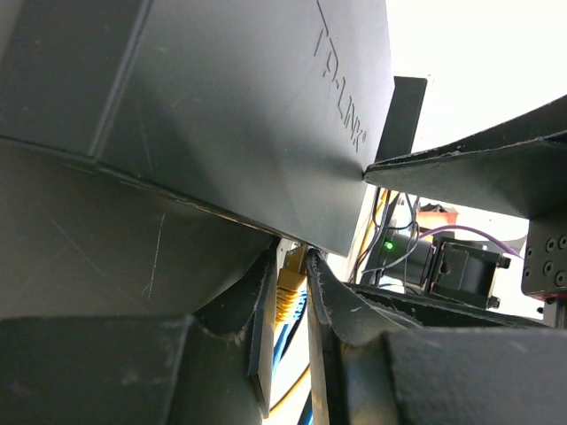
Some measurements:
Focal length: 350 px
Checking: how far is the yellow plastic plug at (290, 297) from my camera right now in m? Format: JSON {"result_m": 0.141}
Estimate the distance between the camera and point (382, 70). Answer in m. Format: JSON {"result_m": 0.160}
Which is farther from the spot the photo was taken from, point (385, 267) or point (304, 263)? Format: JSON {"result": "point (385, 267)"}
depth from camera for point (405, 262)
Answer in m. Format: JSON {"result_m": 0.451}
Quick one: depth of point (379, 87) in m? Format: JSON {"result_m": 0.163}
Depth of point (87, 241) from the viewer in m? Format: JSON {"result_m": 0.072}
